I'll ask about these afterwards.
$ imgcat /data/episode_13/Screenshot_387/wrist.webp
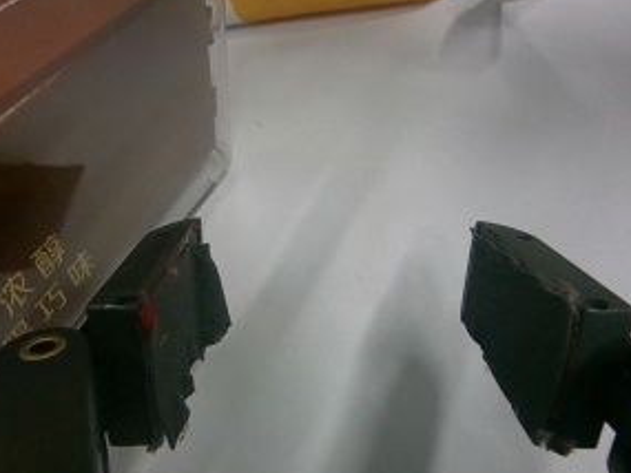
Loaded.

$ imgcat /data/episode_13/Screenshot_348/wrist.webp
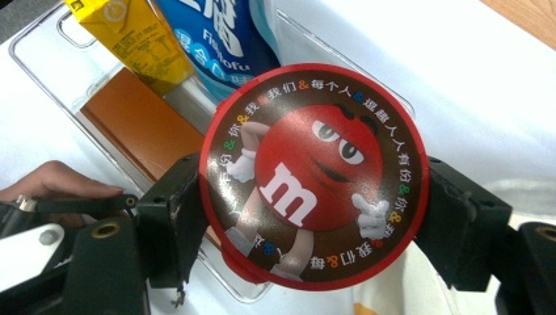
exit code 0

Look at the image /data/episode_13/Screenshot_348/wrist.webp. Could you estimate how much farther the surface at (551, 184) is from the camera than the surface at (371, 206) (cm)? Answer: Looks like 15 centimeters.
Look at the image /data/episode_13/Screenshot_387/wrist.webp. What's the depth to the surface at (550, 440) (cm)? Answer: The surface at (550, 440) sits about 7 centimeters away.
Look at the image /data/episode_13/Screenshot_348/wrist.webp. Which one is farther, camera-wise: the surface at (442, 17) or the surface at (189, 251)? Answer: The surface at (442, 17), by depth.
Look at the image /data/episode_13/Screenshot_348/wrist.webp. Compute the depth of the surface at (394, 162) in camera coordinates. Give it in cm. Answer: Approximately 8 centimeters.
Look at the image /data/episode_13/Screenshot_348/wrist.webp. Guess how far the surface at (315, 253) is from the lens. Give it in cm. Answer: Roughly 8 centimeters.
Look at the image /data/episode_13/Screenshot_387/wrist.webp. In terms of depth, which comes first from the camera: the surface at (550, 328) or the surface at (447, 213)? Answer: Should be the surface at (550, 328).
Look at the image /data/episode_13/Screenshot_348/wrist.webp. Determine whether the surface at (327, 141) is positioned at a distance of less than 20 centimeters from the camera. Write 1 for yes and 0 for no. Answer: 1
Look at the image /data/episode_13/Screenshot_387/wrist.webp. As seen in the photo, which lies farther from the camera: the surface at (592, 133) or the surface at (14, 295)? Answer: It would be the surface at (592, 133).
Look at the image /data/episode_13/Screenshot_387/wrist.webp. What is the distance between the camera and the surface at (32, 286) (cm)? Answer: Close to 9 centimeters.
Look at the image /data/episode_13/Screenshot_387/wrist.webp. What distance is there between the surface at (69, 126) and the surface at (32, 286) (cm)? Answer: About 3 centimeters apart.
